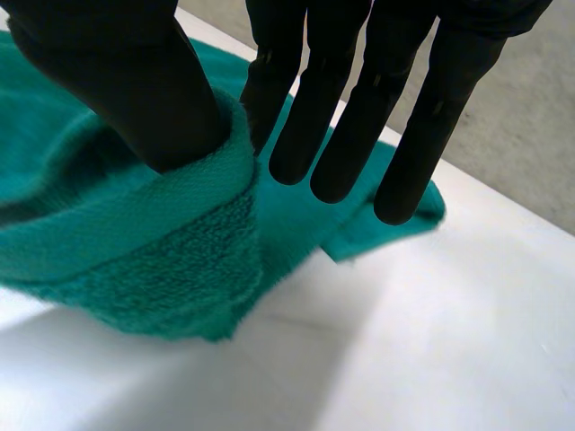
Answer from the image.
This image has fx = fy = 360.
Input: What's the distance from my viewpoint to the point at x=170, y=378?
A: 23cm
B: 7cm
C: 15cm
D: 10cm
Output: C
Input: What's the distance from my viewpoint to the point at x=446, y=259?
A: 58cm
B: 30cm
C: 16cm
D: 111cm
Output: B
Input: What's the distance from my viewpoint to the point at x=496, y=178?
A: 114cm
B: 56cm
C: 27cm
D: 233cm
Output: B
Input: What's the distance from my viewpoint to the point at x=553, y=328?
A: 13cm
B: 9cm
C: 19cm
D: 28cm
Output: D
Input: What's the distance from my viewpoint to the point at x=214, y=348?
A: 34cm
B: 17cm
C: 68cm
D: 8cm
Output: B
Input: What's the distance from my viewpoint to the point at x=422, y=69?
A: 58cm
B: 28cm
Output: A
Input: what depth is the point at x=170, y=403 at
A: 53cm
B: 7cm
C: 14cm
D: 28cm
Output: C
